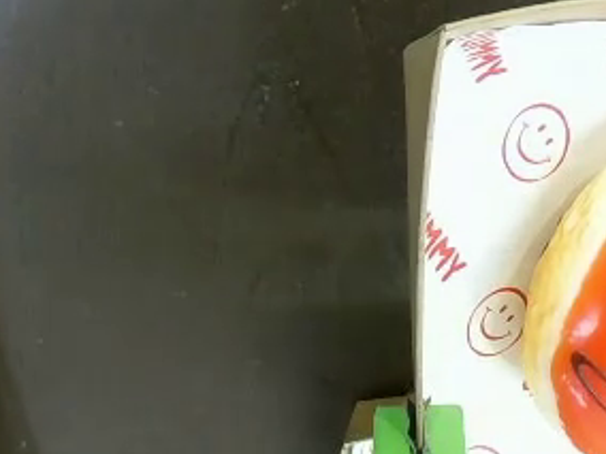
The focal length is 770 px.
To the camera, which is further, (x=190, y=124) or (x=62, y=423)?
(x=62, y=423)

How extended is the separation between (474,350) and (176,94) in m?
0.125

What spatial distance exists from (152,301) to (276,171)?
6.3 centimetres

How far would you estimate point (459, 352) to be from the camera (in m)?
0.160

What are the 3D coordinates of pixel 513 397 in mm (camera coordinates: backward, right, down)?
(-172, 48, 40)

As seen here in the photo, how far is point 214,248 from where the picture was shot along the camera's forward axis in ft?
0.837

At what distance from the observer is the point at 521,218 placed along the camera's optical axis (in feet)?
0.495

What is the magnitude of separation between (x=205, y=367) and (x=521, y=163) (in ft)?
0.532

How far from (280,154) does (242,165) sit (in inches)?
0.50

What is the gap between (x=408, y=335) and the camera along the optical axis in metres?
0.272

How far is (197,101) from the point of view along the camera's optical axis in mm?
235

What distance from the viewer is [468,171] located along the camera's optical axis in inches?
5.70

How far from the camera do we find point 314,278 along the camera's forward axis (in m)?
0.261

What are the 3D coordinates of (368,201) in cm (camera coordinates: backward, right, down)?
(-25.0, 2.1, -0.8)

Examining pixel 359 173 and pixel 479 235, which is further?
pixel 359 173

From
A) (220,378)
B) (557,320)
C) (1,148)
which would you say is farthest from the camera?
(220,378)

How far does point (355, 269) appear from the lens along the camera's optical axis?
260 mm

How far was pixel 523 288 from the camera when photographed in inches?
6.20

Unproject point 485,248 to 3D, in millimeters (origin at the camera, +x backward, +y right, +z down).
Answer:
(-151, 36, 4)

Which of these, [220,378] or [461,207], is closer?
[461,207]

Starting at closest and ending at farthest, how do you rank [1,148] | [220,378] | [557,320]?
[557,320] → [1,148] → [220,378]

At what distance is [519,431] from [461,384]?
26mm

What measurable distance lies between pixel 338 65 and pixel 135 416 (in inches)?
5.89
